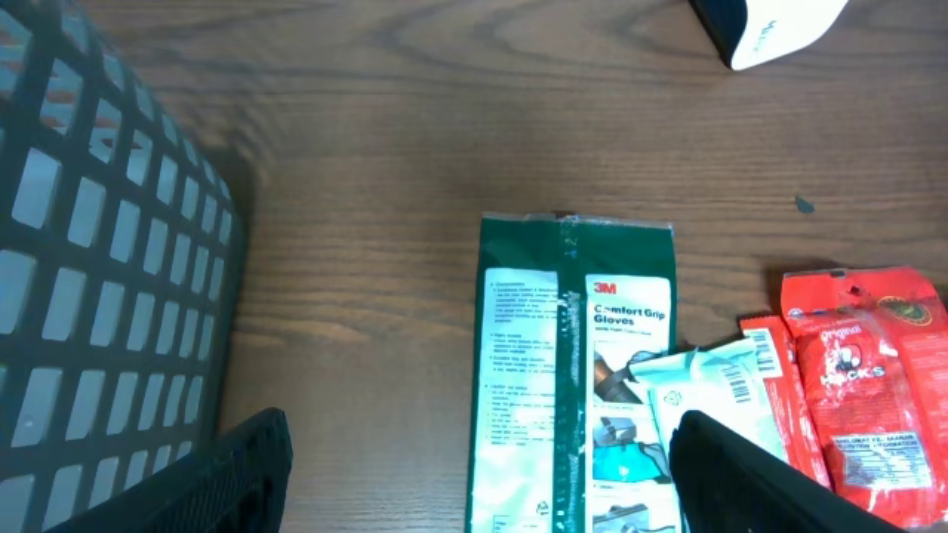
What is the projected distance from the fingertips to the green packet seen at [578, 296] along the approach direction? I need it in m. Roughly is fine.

0.21 meters

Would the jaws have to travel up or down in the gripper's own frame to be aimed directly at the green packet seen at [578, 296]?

down

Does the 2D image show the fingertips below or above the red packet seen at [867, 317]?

below

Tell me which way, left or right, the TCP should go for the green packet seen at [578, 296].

right

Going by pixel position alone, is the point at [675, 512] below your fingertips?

yes

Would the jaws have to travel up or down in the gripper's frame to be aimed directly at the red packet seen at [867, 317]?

down

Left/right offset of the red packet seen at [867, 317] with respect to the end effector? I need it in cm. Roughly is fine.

25 centimeters to the right

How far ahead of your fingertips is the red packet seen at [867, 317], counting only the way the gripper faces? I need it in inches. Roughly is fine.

7 inches

